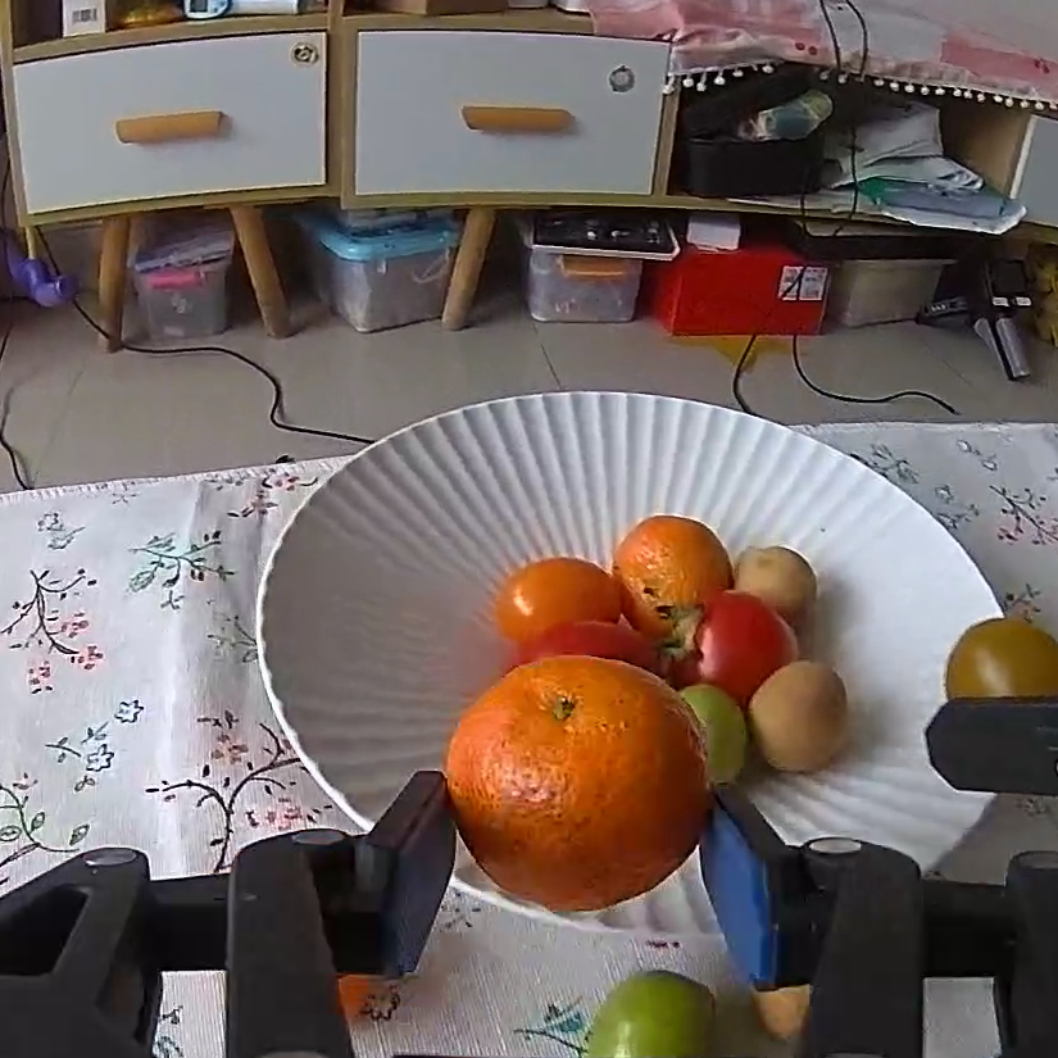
The physical width of the orange fruit seen at (579,791) comes out to 0.04 m.
Depth comparison of the orange fruit seen at (579,791) and the white ribbed plate seen at (372,618): the farther is the white ribbed plate.
From the viewpoint of this photo, the light green tomato seen at (657,1017) is 0.18 m away.
